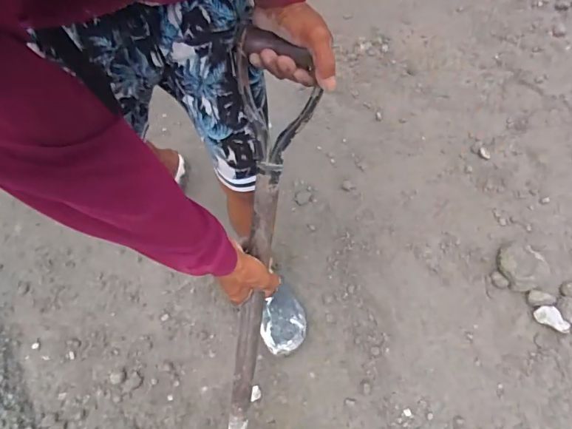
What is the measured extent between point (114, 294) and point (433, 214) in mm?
898

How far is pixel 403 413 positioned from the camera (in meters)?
0.996

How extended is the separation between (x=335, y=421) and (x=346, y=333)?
0.199m

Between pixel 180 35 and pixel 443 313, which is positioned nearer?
pixel 180 35

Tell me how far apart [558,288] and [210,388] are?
89.3 centimetres

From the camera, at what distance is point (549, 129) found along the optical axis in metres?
1.387

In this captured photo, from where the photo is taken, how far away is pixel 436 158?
4.374 feet

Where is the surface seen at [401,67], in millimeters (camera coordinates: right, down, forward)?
(413, -523, 1553)

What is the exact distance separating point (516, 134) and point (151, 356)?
49.01 inches

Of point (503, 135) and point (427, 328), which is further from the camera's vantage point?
point (503, 135)

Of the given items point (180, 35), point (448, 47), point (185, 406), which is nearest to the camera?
point (180, 35)

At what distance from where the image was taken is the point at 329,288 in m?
1.111

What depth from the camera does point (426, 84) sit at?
1.504 m

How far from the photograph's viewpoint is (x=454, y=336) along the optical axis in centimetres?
106.2

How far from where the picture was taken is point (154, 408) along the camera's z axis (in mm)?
1011

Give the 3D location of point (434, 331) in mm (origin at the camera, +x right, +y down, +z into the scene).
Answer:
(363, 287, 1068)

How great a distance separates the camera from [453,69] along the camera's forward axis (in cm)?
155.0

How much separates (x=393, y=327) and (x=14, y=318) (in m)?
0.980

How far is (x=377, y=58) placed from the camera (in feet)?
5.194

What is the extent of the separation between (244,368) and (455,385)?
58.6 cm

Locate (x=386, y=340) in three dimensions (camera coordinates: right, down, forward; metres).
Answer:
(0.246, 0.307, 1.062)

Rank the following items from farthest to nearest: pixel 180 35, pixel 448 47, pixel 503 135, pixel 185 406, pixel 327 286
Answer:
pixel 448 47, pixel 503 135, pixel 327 286, pixel 185 406, pixel 180 35

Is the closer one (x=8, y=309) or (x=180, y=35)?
(x=180, y=35)
